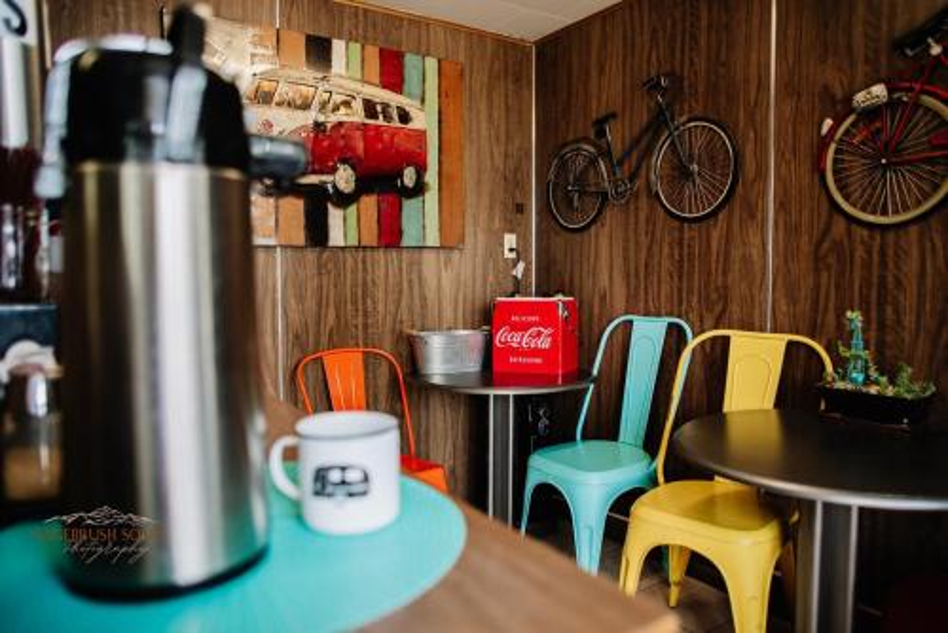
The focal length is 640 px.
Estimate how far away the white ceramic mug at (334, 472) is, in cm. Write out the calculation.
Edges: (269, 471), (401, 471)
Physical size: about 13.4 cm
Size in pixels = 401 - 269 = 132 px
Depth = focal length * physical size / size in pixels = 640 * 13.4 / 132 = 65.0 cm
